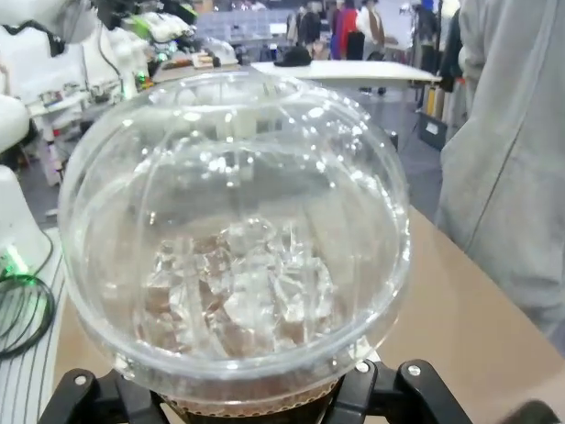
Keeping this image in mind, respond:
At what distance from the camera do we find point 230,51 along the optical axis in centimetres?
226.2

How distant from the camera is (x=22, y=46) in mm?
1497

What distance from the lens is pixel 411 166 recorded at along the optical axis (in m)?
2.746

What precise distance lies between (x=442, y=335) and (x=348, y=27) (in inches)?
232.38

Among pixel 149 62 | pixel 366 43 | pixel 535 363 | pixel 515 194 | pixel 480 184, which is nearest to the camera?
pixel 535 363

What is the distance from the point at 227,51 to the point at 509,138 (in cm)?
227.9

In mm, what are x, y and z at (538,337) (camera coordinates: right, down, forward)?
(331, 159, 315)

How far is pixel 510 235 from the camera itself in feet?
1.320

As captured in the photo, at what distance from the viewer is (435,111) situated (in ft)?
9.946

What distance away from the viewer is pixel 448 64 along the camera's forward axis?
2.285 metres

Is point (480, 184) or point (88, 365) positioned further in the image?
point (480, 184)

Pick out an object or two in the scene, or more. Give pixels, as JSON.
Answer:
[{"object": "dome lid", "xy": [235, 233]}]

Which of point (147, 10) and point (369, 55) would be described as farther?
point (369, 55)

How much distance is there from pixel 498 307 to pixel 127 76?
2400mm

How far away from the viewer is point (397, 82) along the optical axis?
1934 mm

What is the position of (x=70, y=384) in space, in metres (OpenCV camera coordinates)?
(-0.063, 0.051, 0.074)

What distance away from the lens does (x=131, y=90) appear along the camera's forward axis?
206.9cm

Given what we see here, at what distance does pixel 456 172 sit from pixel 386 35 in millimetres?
5441
